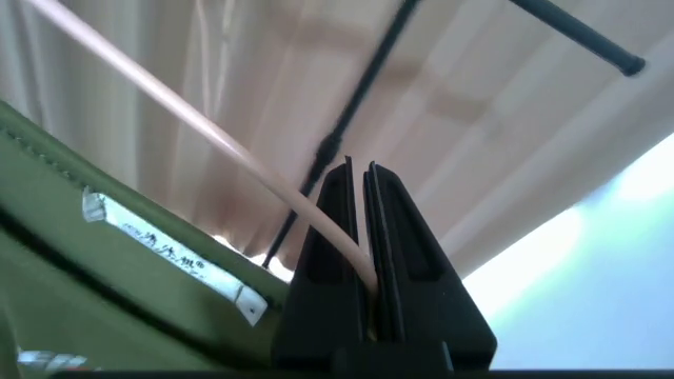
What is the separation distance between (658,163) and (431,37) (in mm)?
581

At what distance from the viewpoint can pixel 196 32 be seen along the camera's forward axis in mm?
658

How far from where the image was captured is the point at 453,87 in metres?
0.764

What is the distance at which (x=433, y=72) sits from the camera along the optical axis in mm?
737

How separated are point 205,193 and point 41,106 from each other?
424mm

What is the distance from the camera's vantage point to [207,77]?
73.2 cm

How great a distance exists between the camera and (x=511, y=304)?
1018 millimetres

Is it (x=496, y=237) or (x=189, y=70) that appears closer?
(x=189, y=70)

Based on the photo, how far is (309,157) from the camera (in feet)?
2.942

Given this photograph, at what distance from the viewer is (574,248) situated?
0.881m

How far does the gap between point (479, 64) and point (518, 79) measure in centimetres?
10.3

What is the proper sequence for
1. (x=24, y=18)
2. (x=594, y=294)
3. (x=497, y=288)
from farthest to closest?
(x=497, y=288) > (x=594, y=294) > (x=24, y=18)

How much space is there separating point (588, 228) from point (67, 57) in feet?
4.120

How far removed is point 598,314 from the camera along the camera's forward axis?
808 millimetres

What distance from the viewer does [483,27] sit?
67.3 cm

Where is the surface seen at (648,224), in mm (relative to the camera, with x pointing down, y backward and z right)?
(73, -749, 688)

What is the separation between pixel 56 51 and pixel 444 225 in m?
1.080

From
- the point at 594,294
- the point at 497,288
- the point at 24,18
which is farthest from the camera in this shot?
the point at 497,288

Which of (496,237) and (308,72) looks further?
(496,237)

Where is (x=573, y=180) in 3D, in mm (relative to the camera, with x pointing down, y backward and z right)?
(-28, -872, 608)

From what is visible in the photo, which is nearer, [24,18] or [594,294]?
[24,18]

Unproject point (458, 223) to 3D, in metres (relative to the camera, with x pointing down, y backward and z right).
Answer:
(0.102, -1.084, 0.388)

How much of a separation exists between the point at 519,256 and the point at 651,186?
36.6 cm
